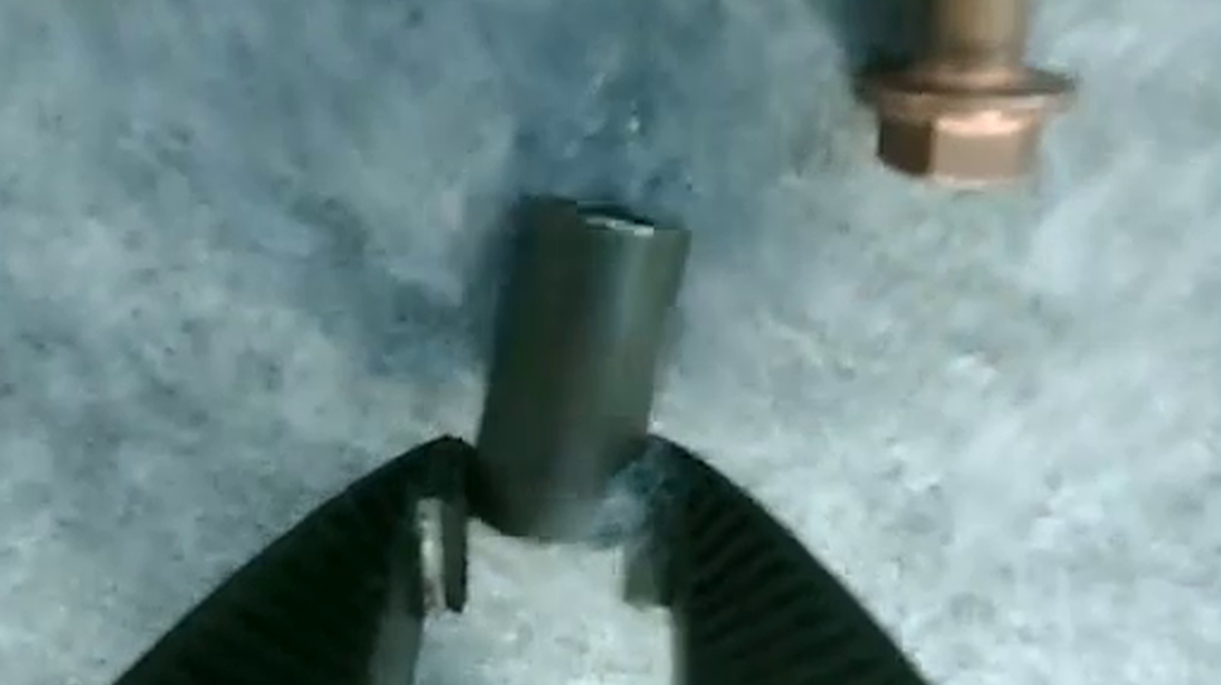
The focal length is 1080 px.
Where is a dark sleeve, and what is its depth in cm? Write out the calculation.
Location: (585, 362)
Endpoints: (492, 356), (654, 388)
Span in pixels = √((654 - 492)² + (388 - 356)²) = 165 px
Physical span ≈ 1.8 cm
Distance from the camera = focal length · physical span / span in pixels = 1080 · 1.8 / 165 = 11.8 cm
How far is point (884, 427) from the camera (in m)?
0.132
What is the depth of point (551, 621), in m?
0.146
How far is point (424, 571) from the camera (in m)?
0.113
